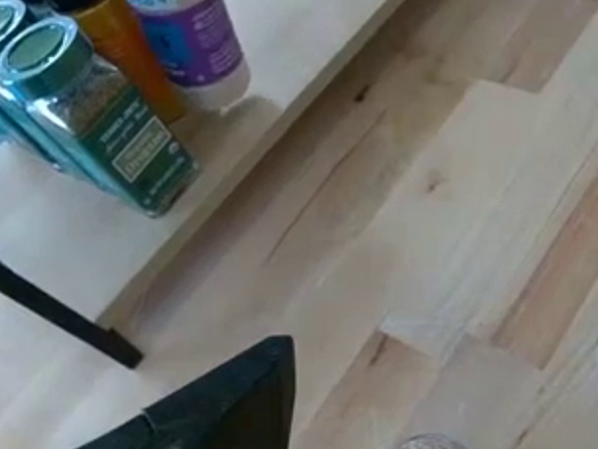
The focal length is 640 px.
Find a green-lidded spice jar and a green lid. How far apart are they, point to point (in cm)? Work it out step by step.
Green-lidded spice jar: pixel (73, 89), depth ≈ 29.9 cm
Green lid: pixel (48, 54), depth ≈ 28.9 cm
Offset in the image plane ≈ 1.5 cm
Depth offset = 29.9 − 28.9 = 1.0 cm
Distance = √(offset in the image plane² + depth offset²) = √(1.5² + 1.0²) = 1.8 cm
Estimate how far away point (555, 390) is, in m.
0.295
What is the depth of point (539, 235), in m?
0.343
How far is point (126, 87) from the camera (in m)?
0.318
